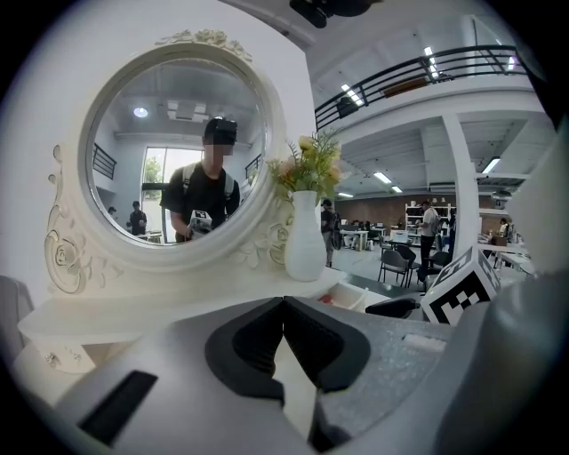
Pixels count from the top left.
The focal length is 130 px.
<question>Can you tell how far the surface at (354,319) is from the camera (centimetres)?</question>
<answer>around 6.3 cm</answer>
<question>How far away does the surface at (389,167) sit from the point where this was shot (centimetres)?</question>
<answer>around 305.7 cm</answer>
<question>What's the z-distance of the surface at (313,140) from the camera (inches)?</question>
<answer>around 9.5 in</answer>
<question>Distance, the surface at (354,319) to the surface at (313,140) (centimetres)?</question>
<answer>around 29.4 cm</answer>
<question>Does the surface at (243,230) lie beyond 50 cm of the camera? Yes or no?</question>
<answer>no</answer>
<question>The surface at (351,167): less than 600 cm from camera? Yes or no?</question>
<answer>yes</answer>
